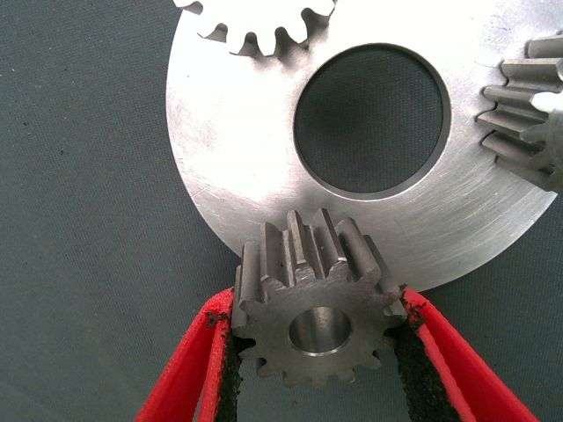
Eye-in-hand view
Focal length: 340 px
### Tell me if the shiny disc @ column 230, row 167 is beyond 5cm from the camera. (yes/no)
Yes

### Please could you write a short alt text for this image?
Red gripper fingers hold a toothed metal gear beside a shiny disc with a central hole.

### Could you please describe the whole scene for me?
A gripper with red fingers and black, worn-looking pads holds a metal gear near the bottom of the view. Behind it, a shiny metal disc with a round hole lies on a dark surface. Two more gears are partly visible at the top and right edges of the photo.

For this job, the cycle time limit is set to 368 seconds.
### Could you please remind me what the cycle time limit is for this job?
The cycle time limit is 368 seconds.

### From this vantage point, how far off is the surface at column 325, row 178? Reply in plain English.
Its depth is about 12.5cm.

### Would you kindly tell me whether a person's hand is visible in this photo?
No, none is visible.

